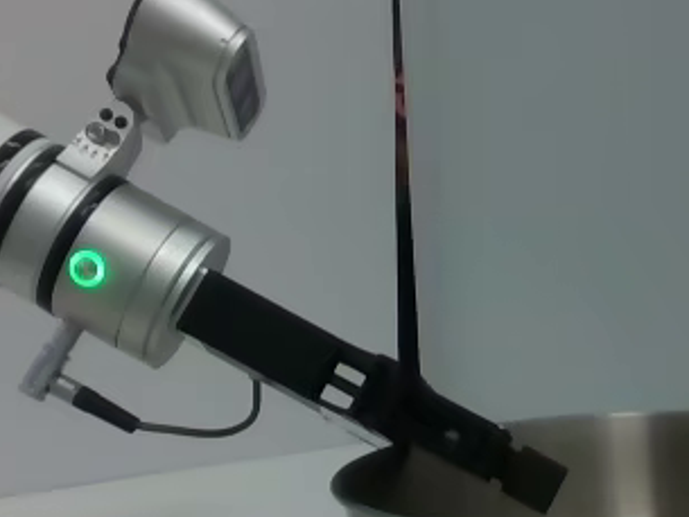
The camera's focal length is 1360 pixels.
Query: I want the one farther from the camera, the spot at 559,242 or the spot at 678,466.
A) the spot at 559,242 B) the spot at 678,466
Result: A
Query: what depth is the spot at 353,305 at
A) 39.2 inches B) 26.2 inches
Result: A
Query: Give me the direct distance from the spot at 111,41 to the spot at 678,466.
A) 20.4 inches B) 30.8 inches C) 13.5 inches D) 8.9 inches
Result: A
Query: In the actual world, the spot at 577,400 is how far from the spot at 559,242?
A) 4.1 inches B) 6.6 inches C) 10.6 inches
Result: A
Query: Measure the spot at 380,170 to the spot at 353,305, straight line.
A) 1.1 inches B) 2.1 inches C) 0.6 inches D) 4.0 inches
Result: D
